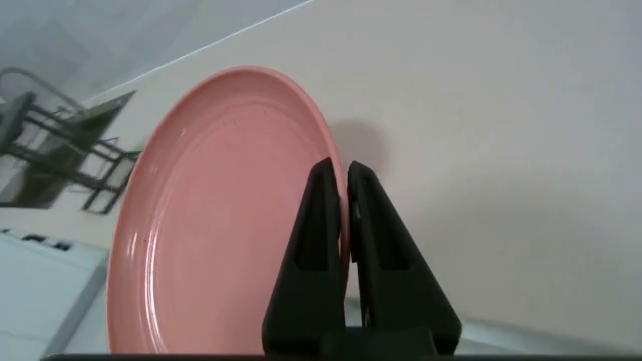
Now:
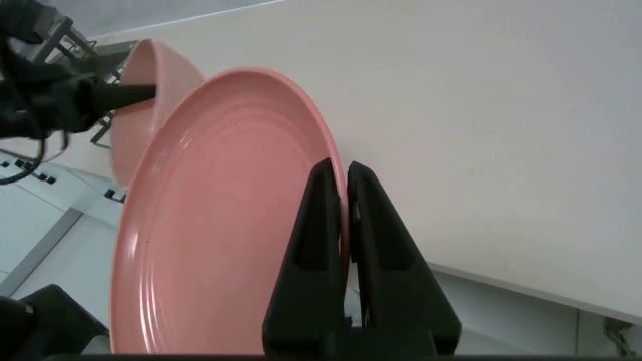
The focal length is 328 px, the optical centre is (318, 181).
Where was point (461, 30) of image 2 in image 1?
[440, 18]
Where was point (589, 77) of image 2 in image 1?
[603, 42]
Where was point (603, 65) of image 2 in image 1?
[619, 23]
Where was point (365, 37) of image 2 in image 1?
[338, 48]
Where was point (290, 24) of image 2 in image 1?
[263, 50]
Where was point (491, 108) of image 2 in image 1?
[486, 103]
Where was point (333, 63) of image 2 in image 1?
[307, 83]
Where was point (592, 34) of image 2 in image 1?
out of view
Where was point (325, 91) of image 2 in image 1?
hidden
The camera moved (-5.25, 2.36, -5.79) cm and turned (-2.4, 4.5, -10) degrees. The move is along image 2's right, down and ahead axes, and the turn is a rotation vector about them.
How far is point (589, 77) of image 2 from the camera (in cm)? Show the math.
Same point in image 1: (603, 42)
Lens distortion: small
Without the rotation = (603, 42) rotated by (2.4, -4.5, 10) degrees = (584, 82)
Shift in x = 584 - 589 = -5 px, too small to triangulate
Estimated depth ~ 35.5 cm
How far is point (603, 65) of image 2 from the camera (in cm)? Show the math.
Same point in image 1: (619, 23)
Lens distortion: small
Without the rotation = (619, 23) rotated by (2.4, -4.5, 10) degrees = (601, 68)
Shift in y = 68 - 65 = 3 px, too small to triangulate
Estimated depth ~ 35.8 cm
